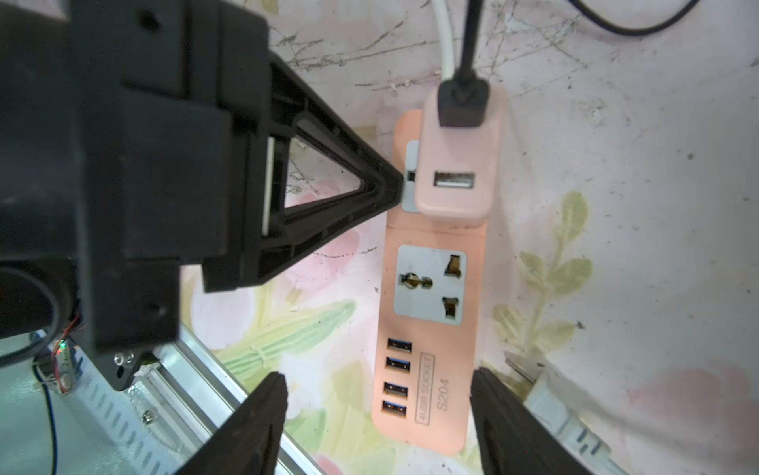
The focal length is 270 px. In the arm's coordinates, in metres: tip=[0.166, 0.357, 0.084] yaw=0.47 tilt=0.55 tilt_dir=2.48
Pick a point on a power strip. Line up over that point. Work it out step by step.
Power strip: pixel (427, 370)
Spot straight below the gripper: (398, 339)
Error right in the image ≈ 0.014 m
Error up in the image ≈ -0.014 m
Image right, in the arm's axes = (cos(yaw), sin(yaw)) = (cos(0.47), sin(0.47)) = (0.892, 0.453)
Image up, in the arm's axes = (-sin(yaw), cos(yaw)) = (-0.453, 0.892)
Move = error right × image right + error up × image up = 0.014 × (0.892, 0.453) + (-0.014) × (-0.453, 0.892) = (0.019, -0.006) m
New position = tip + move = (0.166, 0.357) + (0.019, -0.006) = (0.185, 0.351) m
Length of the move = √(0.019² + (-0.006)²) = 0.01992 m
Lined up before moving (within 0.02 m)? 0.01992 < 0.02, so yes
